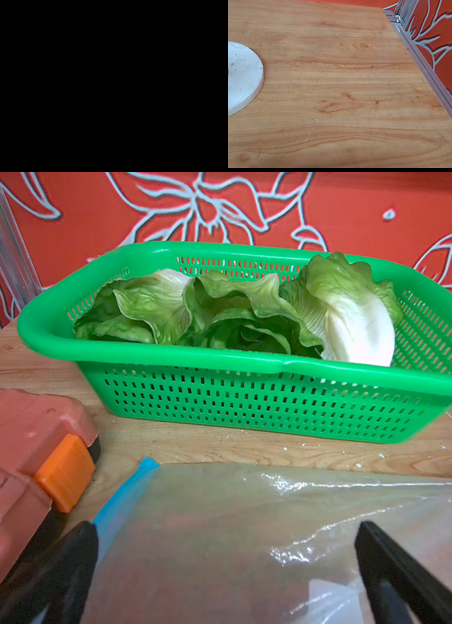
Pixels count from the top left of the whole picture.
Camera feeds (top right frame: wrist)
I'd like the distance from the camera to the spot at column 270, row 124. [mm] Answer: 182
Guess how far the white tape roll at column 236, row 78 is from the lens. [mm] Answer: 206
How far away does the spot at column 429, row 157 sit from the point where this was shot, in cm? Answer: 19.3
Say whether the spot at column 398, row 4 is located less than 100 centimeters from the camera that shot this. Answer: yep
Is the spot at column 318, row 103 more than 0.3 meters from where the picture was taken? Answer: nope
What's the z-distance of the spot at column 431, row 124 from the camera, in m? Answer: 0.225
